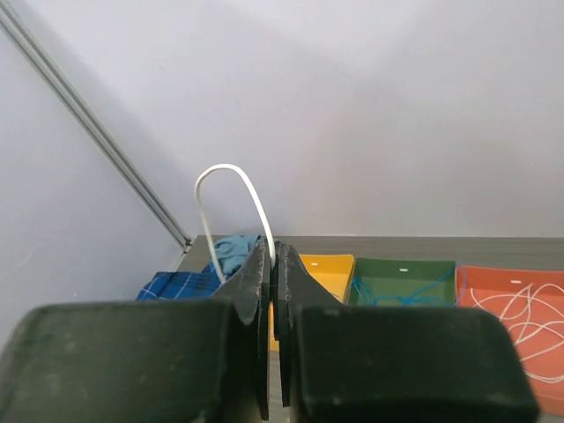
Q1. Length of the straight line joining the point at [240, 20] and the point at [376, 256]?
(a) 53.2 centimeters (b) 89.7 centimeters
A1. a

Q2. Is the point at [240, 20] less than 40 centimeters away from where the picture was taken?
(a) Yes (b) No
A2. b

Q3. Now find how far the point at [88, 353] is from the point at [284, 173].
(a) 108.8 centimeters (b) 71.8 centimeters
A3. b

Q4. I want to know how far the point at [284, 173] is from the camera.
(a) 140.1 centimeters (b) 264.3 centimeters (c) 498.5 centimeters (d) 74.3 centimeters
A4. d

